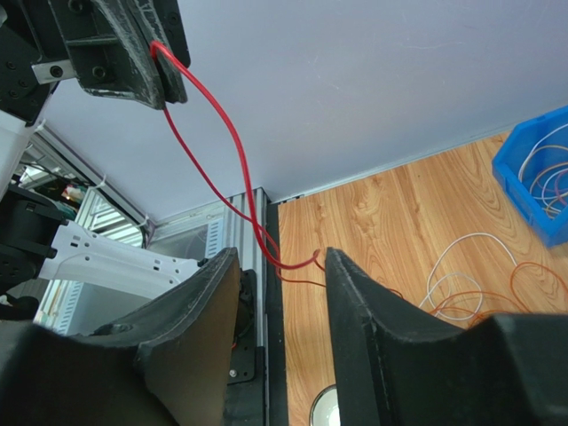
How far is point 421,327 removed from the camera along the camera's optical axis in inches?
2.81

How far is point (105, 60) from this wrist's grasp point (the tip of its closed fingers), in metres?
0.134

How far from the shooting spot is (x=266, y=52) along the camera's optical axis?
2.041ft

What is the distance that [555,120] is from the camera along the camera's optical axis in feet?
1.747

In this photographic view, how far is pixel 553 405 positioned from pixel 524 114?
0.856 metres

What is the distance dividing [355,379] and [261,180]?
0.764 m

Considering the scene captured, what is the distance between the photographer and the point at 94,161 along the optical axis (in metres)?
0.777

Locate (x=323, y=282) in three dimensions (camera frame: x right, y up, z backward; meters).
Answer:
(0.067, -0.118, -0.649)

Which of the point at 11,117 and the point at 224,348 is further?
the point at 11,117

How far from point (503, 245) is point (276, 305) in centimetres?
37.0

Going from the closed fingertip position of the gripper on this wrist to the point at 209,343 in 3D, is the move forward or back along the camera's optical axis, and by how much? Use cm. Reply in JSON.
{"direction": "back", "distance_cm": 6.0}

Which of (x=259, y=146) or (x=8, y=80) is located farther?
(x=259, y=146)

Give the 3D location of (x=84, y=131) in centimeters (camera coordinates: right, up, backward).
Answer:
(-38.0, 15.5, -72.1)

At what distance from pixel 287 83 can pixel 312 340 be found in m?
0.431

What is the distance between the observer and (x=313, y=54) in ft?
2.058

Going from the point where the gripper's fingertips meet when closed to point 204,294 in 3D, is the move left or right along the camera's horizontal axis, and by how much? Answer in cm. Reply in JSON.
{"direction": "left", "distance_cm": 1.8}

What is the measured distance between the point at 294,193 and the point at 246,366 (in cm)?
39.3

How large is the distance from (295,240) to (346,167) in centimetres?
20.5

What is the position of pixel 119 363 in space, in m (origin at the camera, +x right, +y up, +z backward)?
(-0.020, -0.019, -0.047)

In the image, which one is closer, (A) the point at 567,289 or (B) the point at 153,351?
(B) the point at 153,351

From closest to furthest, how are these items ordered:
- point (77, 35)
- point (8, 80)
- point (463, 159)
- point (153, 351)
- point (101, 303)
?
point (153, 351), point (77, 35), point (8, 80), point (463, 159), point (101, 303)

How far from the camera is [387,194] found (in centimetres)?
70.7

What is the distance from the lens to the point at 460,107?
2.349ft

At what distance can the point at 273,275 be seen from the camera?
0.703 m

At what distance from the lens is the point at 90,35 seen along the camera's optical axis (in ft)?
0.602

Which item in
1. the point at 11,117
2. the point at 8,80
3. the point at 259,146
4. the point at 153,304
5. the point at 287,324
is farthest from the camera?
the point at 259,146

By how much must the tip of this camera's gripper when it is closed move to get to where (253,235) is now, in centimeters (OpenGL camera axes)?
(-6.0, -2.9, -62.4)
